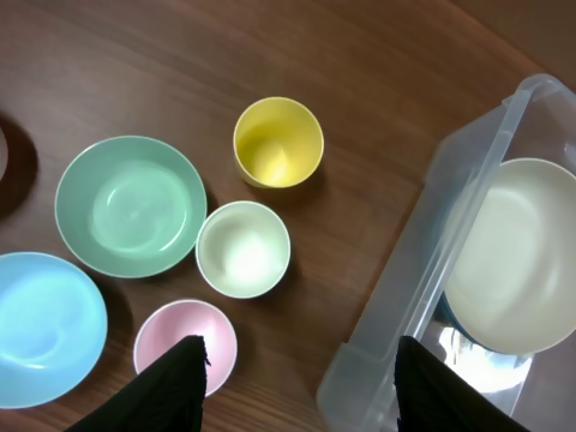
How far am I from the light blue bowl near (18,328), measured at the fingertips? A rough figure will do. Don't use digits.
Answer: Thirty-five centimetres.
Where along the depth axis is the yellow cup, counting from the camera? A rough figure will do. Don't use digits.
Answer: Thirty-nine centimetres.
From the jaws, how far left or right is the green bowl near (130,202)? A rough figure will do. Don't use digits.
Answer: Left: sixteen centimetres.
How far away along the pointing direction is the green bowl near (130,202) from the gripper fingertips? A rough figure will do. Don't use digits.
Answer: Twenty-seven centimetres.
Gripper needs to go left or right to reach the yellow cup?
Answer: Left.
